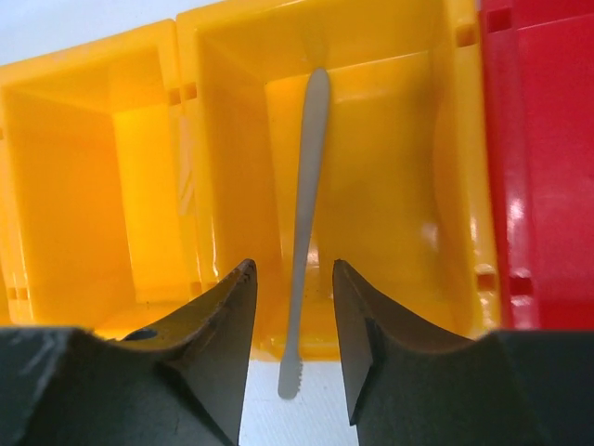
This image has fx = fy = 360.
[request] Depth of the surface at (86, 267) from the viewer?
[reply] 233 millimeters.
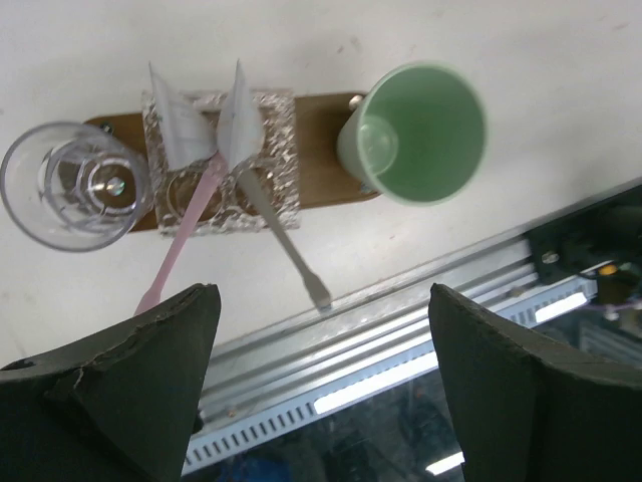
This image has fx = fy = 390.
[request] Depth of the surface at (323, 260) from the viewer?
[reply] 407 millimeters.
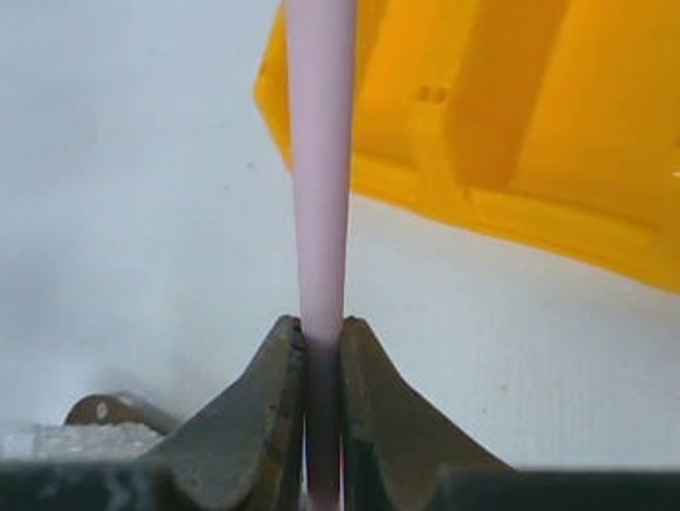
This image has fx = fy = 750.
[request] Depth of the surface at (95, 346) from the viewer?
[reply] 623 millimeters.
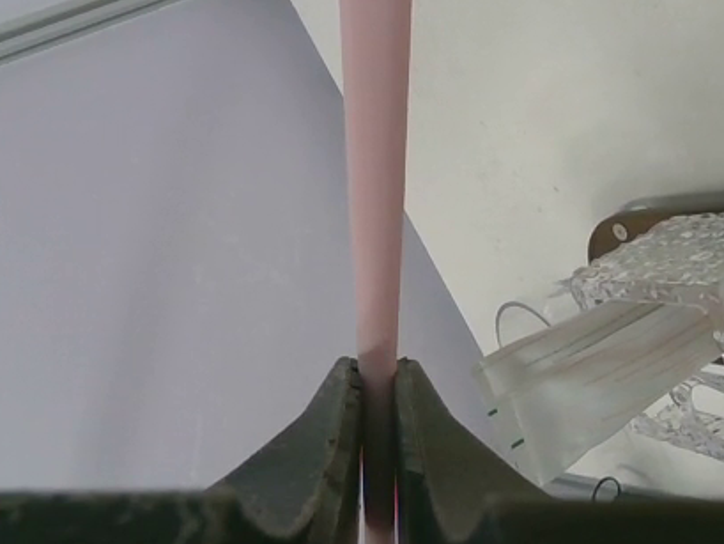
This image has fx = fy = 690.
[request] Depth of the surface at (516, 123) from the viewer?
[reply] 524 millimeters.
